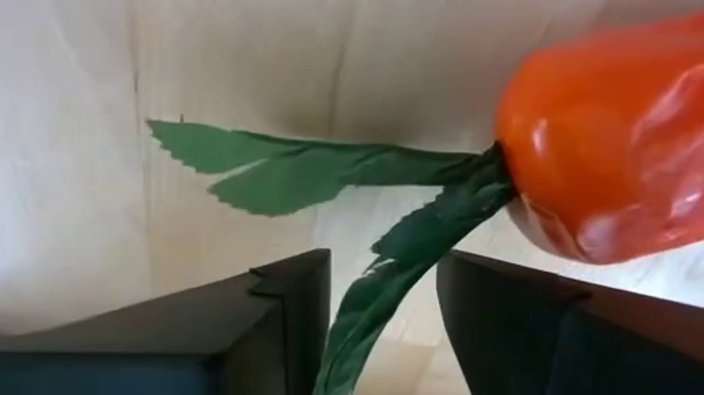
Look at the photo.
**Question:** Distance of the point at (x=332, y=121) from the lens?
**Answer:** 11.2 centimeters

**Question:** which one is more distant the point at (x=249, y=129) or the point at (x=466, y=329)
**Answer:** the point at (x=249, y=129)

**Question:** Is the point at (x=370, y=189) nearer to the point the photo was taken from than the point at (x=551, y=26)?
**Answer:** no

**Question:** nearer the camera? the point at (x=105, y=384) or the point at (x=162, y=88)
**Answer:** the point at (x=105, y=384)

